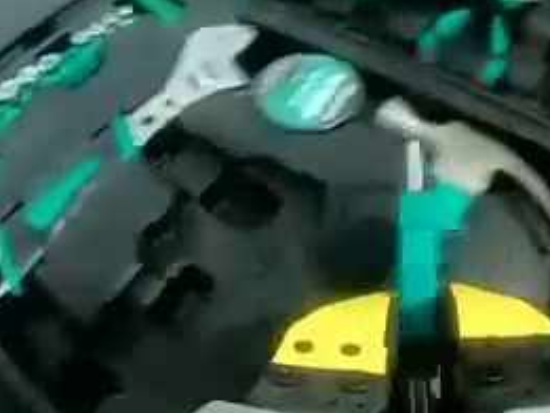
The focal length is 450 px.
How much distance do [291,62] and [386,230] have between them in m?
0.108

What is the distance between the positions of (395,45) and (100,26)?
0.628ft

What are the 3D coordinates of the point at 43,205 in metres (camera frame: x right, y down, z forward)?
(-0.108, 0.006, 0.186)

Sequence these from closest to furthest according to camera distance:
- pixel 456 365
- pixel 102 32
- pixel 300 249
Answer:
pixel 456 365
pixel 300 249
pixel 102 32

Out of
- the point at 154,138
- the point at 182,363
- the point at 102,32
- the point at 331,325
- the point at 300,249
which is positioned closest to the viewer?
the point at 331,325

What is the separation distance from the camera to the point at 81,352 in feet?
0.510

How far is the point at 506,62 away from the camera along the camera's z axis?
0.236m

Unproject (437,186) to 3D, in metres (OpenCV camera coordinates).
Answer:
(0.072, -0.008, 0.189)

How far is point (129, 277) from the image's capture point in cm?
17.1

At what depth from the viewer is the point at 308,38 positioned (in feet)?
0.792

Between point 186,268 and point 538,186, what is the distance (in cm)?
16.0

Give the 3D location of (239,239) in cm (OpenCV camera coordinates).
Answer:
(-1.5, 1.3, 18.0)

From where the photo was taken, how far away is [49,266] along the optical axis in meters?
0.173

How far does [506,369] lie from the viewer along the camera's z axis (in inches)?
2.68

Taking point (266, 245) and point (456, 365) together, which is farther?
point (266, 245)

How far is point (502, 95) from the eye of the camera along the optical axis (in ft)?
0.730

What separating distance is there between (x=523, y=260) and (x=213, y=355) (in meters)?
0.129

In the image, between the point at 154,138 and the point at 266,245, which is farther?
the point at 154,138

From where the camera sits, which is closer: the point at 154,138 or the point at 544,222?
the point at 544,222

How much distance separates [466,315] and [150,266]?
124mm

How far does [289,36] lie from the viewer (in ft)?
0.800

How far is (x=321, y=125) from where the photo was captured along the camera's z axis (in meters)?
0.206

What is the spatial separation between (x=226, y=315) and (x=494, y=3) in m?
0.264
